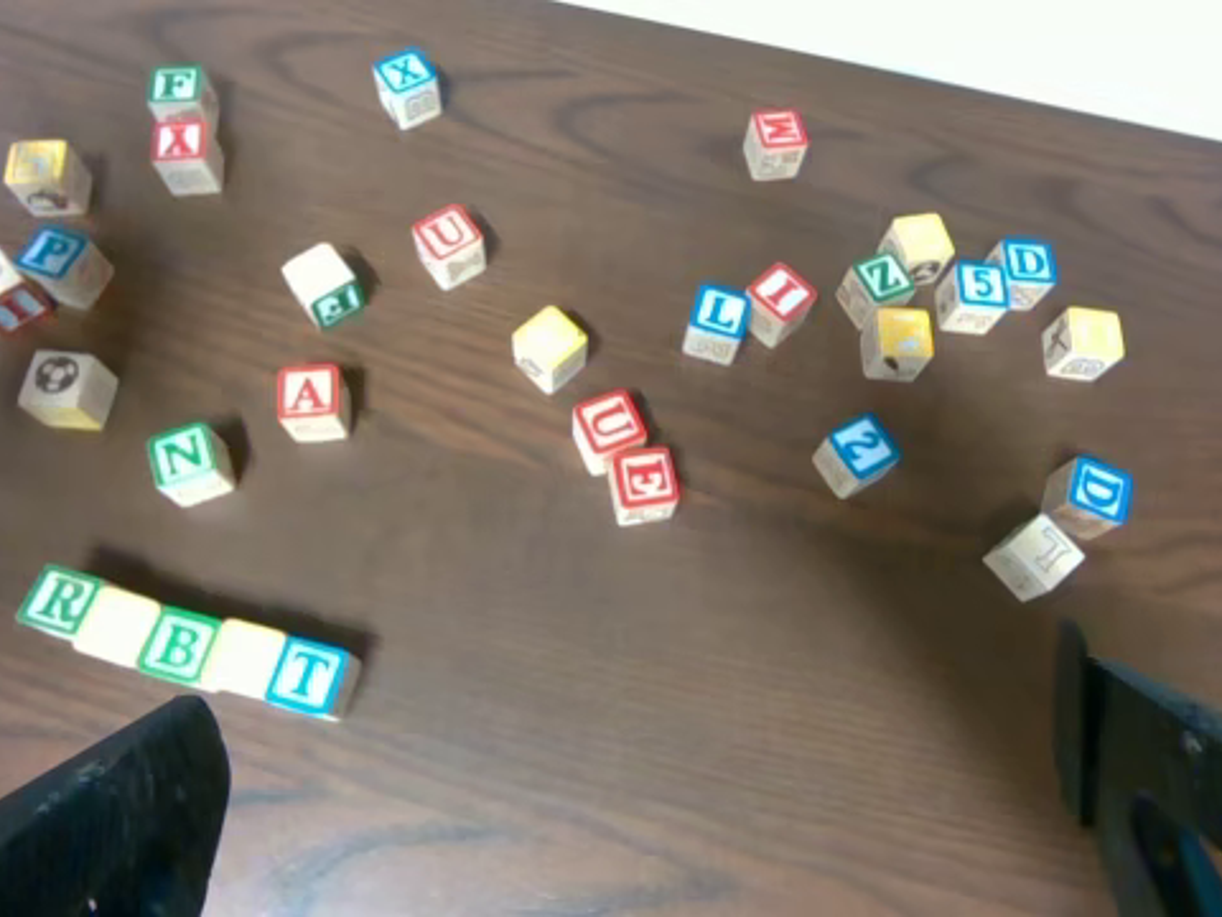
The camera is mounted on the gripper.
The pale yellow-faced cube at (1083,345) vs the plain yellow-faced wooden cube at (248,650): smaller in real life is the plain yellow-faced wooden cube.
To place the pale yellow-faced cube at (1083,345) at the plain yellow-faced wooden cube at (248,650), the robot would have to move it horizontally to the left in the image.
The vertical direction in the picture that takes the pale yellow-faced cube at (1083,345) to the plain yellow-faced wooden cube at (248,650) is down.
